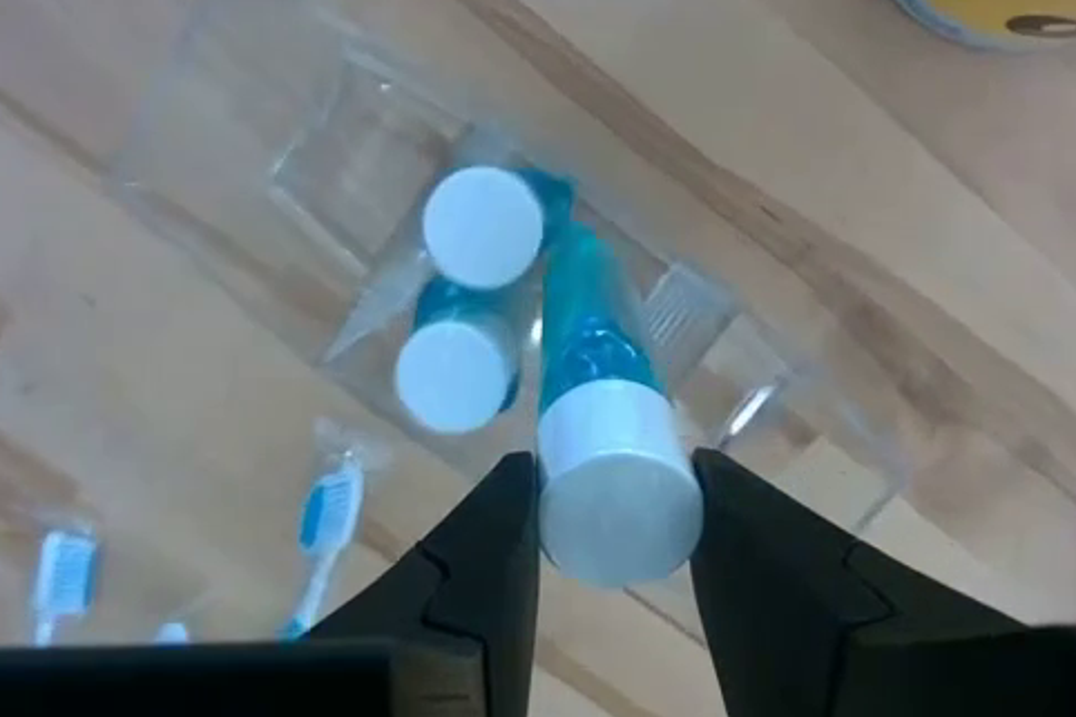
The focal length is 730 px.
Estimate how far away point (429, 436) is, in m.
0.24
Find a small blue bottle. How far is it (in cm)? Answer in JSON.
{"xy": [621, 503], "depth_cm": 9.2}
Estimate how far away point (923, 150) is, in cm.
22.1
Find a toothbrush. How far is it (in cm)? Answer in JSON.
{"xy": [65, 550], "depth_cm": 25.3}
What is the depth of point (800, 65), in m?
0.22
